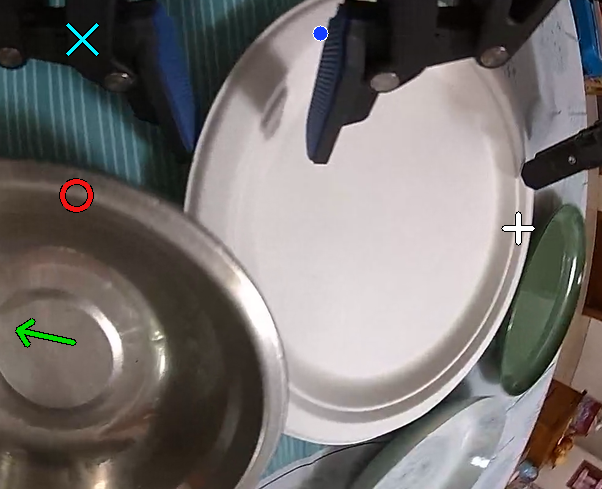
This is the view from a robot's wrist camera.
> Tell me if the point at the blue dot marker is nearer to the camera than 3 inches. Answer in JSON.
{"answer": false}
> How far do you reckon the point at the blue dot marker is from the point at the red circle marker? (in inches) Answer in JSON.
{"answer_in": 4.3}
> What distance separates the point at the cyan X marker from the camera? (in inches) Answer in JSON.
{"answer_in": 2.3}
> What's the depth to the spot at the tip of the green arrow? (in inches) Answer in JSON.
{"answer_in": 4.1}
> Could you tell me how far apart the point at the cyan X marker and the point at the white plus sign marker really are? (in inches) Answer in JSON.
{"answer_in": 10.1}
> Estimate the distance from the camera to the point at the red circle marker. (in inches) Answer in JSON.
{"answer_in": 3.1}
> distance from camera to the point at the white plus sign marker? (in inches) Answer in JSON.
{"answer_in": 8.8}
